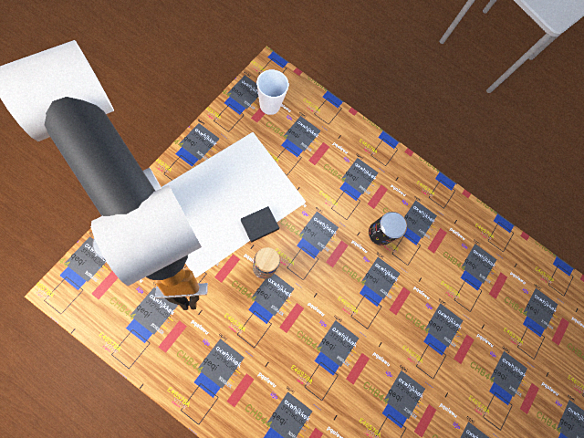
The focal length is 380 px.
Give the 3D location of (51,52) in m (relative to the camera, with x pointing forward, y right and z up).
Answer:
(0.529, -0.338, 0.234)

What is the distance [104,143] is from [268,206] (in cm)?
56.6

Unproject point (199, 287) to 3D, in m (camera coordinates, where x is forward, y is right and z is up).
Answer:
(0.734, -0.180, -0.134)

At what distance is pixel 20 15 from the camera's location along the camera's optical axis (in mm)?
1820

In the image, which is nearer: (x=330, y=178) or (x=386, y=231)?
(x=386, y=231)

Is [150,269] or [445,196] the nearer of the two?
[150,269]

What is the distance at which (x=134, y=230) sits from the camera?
514 mm

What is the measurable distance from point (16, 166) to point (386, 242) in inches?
62.89

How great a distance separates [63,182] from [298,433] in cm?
141.7

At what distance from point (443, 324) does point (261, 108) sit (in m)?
0.827

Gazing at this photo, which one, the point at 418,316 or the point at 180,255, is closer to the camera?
the point at 180,255

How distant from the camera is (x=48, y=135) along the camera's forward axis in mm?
565

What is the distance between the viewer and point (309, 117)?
117.8 centimetres

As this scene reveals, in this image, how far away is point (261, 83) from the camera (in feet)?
3.594

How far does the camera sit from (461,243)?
113.3cm

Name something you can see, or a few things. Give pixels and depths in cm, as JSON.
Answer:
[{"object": "cup", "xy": [271, 88], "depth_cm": 113.7}, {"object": "jar", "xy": [265, 263], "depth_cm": 89.0}, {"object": "box", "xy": [259, 224], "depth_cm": 104.3}, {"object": "can", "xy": [388, 228], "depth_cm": 99.7}]

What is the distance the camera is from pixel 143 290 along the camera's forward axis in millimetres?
984

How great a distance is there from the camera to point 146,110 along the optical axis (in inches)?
69.96
